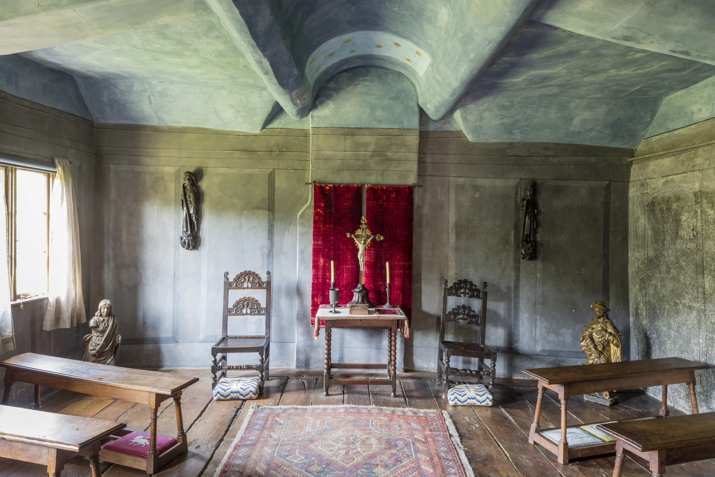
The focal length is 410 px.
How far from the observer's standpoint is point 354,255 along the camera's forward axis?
5.04 m

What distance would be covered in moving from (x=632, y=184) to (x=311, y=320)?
4255mm

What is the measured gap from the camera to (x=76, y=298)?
4.56 m

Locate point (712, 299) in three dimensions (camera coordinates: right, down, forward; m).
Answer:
(3.41, 0.59, 3.97)

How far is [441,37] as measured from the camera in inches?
143

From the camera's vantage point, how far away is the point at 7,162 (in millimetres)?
3840

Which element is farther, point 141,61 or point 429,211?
point 429,211

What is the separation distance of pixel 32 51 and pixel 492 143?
4970 millimetres

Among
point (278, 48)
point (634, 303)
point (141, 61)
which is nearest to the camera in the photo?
point (278, 48)

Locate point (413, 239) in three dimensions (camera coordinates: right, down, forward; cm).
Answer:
(70, 1, 513)

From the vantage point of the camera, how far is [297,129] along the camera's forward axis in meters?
5.19

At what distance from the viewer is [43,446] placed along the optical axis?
2.16m

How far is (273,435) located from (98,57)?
13.0 ft

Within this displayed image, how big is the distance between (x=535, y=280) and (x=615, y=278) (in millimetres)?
968

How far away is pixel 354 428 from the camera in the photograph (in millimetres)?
3609

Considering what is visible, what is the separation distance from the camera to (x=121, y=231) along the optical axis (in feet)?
16.7

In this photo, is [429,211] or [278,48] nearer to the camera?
[278,48]

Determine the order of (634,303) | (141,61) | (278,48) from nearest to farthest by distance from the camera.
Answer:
(278,48) < (141,61) < (634,303)

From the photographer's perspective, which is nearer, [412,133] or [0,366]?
[0,366]

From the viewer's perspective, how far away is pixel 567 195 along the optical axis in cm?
511

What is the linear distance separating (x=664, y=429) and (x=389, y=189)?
3.43 metres

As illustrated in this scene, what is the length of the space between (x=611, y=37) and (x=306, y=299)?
3905 millimetres

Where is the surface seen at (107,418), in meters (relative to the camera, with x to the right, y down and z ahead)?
(-2.27, 1.63, 3.75)
